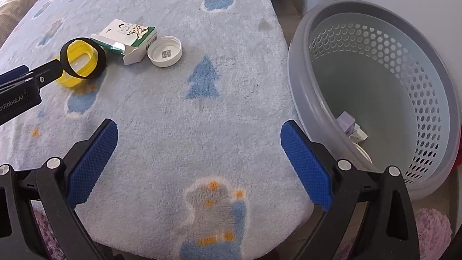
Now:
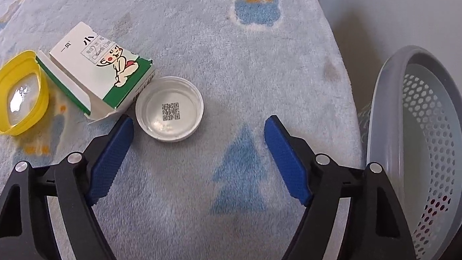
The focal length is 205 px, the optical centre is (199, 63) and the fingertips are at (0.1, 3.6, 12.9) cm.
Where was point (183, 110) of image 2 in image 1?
[172, 52]
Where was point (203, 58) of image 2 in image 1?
[184, 29]
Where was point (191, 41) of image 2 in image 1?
[178, 23]
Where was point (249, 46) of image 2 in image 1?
[211, 20]
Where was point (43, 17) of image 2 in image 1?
[84, 26]
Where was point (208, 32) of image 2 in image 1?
[188, 17]
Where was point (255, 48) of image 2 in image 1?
[214, 20]
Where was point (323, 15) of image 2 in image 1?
out of view
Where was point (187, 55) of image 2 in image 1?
[176, 29]
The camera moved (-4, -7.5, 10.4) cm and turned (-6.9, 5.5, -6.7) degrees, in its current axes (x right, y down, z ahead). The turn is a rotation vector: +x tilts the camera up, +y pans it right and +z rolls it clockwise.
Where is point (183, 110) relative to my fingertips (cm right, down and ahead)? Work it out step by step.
Same point in image 1: (172, 52)
Lens distortion: small
With the camera's turn undone = (172, 52) rotated by (6.9, -5.5, 6.7) degrees = (154, 22)
Parallax in y = 22 − 110 = -88 px
Pixels from centre = 22 − 63 = -41 px
Depth = (focal length × move down − pixels from centre × move ahead) ÷ parallax = (205 × (-7.5) − (-41) × 10.4) ÷ (-88) = (-1537.5 − (-426.4)) ÷ (-88) = -1111.1 ÷ (-88) = 12.6 cm
Right of the camera = (x − centre x) × depth ÷ focal length = (183 − 199) × 12.6 ÷ 205 = -1.0 cm
Down from the camera = (y − centre y) × depth ÷ focal length = (110 − 63) × 12.6 ÷ 205 = 2.9 cm
From the fingertips = (right, down, depth) − fingertips = (-1.0, 2.9, 12.6) − (0.1, 3.6, 12.9) = (-1.1, -0.7, -0.3) cm
Between the fingers? yes
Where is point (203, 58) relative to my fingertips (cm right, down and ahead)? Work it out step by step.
Same point in image 1: (184, 29)
Lens distortion: small
With the camera's turn undone = (184, 29) rotated by (6.9, -5.5, 6.7) degrees = (169, 0)
Parallax in y = 0 − 58 = -58 px
Pixels from centre = 0 − 63 = -63 px
Depth = (focal length × move down − pixels from centre × move ahead) ÷ parallax = (205 × (-7.5) − (-63) × 10.4) ÷ (-58) = (-1537.5 − (-655.2)) ÷ (-58) = -882.3 ÷ (-58) = 15.2 cm
Right of the camera = (x − centre x) × depth ÷ focal length = (203 − 199) × 15.2 ÷ 205 = 0.3 cm
Down from the camera = (y − centre y) × depth ÷ focal length = (58 − 63) × 15.2 ÷ 205 = -0.4 cm
From the fingertips = (right, down, depth) − fingertips = (0.3, -0.4, 15.2) − (0.1, 3.6, 12.9) = (0.2, -4.0, 2.3) cm
Between the fingers? no
